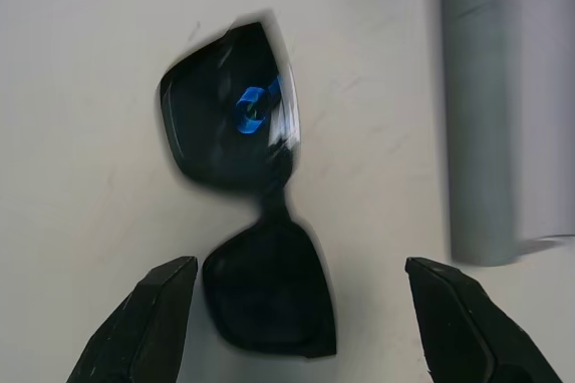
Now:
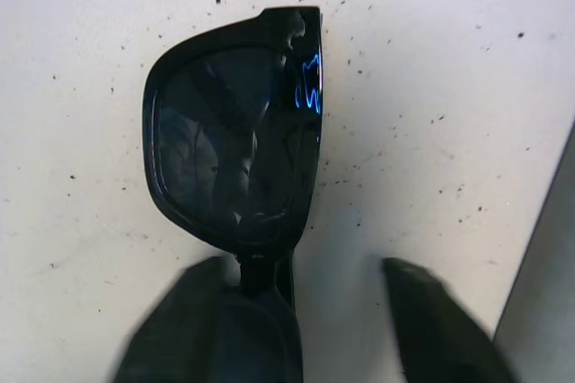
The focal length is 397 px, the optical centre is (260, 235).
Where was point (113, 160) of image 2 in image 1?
[143, 149]
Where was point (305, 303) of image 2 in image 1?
[310, 237]
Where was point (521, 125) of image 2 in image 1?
[412, 72]
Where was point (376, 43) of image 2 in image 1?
[306, 34]
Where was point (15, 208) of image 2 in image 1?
[70, 204]
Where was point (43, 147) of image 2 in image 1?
[88, 149]
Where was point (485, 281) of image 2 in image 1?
[430, 189]
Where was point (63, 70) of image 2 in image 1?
[97, 87]
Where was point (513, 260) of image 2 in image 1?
[442, 169]
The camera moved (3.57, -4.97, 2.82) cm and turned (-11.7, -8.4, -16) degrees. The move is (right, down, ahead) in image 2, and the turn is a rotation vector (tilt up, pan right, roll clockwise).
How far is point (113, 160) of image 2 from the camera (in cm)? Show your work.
Same point in image 1: (143, 149)
Lens distortion: small
With the camera's turn undone = (143, 149) rotated by (11.7, 8.4, 16) degrees = (238, 41)
Shift in x = 238 - 113 = 125 px
Pixels from centre = 238 - 260 = -22 px
Depth = (focal length × move right - pixels from centre × move ahead) / shift = (397 × 3.57 - (-22) × 2.82) / 125 = (1417.29 - (-62.04)) / 125 = 1479.33 / 125 = 11.8 cm
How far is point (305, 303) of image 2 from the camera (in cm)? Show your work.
Same point in image 1: (310, 237)
Lens distortion: small
With the camera's turn undone = (310, 237) rotated by (11.7, 8.4, 16) degrees = (380, 178)
Shift in y = 178 - 303 = -125 px
Pixels from centre = 178 - 235 = -57 px
Depth = (focal length × move down - pixels from centre × move ahead) / shift = (397 × (-4.97) - (-57) × 2.82) / (-125) = (-1973.09 - (-160.74)) / (-125) = -1812.35 / (-125) = 14.5 cm
